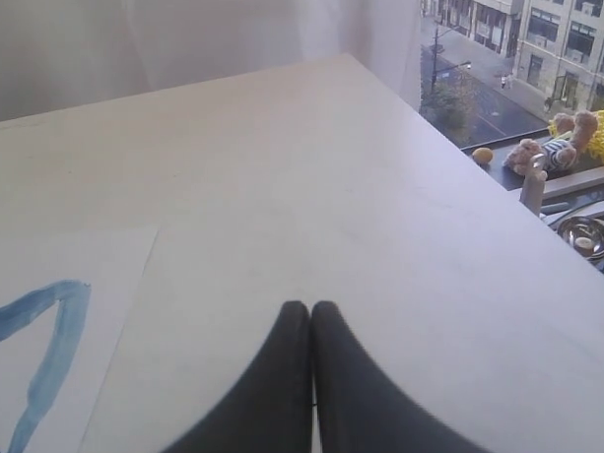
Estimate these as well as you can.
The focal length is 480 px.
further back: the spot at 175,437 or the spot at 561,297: spot at 561,297
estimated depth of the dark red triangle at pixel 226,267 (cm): Dark red triangle not visible.
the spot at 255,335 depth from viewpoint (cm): 32.7
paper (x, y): 46,388
